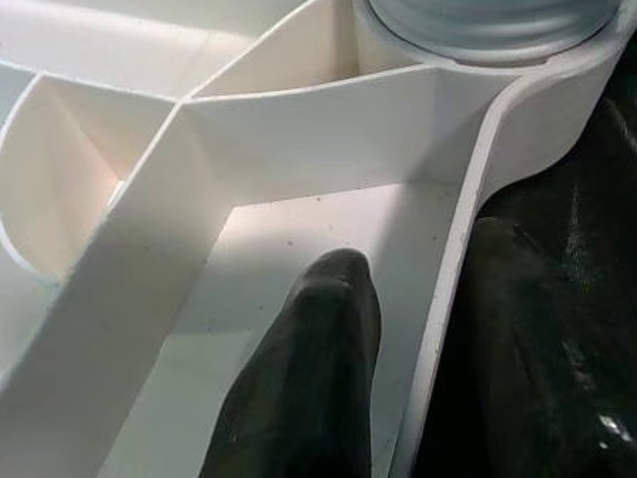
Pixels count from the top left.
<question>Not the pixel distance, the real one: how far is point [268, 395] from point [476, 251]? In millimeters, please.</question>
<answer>Roughly 39 mm in a straight line.</answer>
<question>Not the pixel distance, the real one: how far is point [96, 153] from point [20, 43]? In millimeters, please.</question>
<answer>Roughly 76 mm in a straight line.</answer>
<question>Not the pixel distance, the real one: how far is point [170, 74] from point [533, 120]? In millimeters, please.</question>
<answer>Roughly 109 mm in a straight line.</answer>
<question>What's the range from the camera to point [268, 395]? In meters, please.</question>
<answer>Close to 0.066 m.</answer>
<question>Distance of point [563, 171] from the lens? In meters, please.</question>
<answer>Somewhere near 0.119 m.</answer>
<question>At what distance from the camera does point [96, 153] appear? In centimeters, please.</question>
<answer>Depth: 13.5 cm.</answer>
